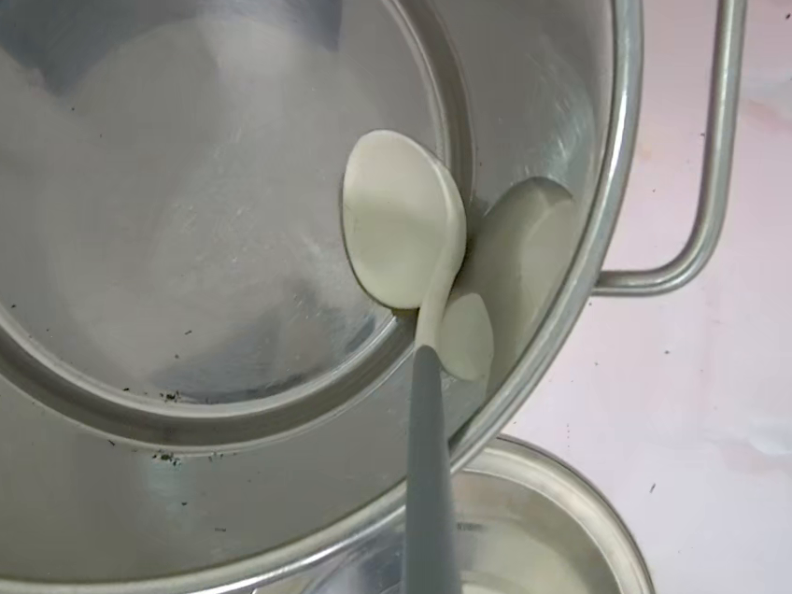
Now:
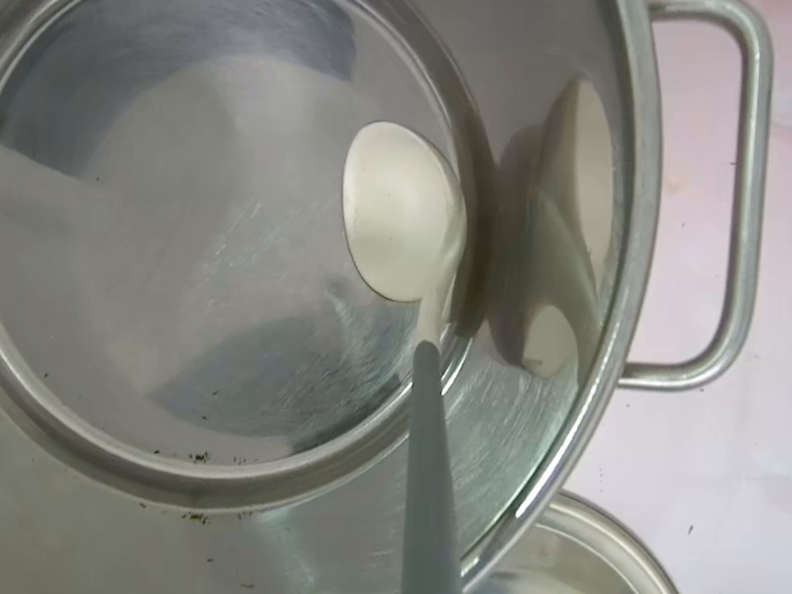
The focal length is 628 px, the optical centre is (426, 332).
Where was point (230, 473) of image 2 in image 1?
[200, 413]
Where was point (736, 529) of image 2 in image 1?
[696, 489]
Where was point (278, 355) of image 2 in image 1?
[254, 296]
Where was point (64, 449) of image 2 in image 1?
[30, 380]
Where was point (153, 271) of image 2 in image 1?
[128, 205]
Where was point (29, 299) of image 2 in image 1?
out of view
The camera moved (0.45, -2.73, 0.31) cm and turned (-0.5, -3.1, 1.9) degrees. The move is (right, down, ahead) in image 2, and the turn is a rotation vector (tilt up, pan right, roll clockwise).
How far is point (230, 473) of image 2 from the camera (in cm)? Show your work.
Match in image 1: (200, 413)
Lens distortion: small, but non-square pixels can throw off triangulation
Depth ≈ 31.0 cm
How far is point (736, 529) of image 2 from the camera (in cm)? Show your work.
Match in image 1: (696, 489)
Lens distortion: small, but non-square pixels can throw off triangulation
Depth ≈ 36.1 cm
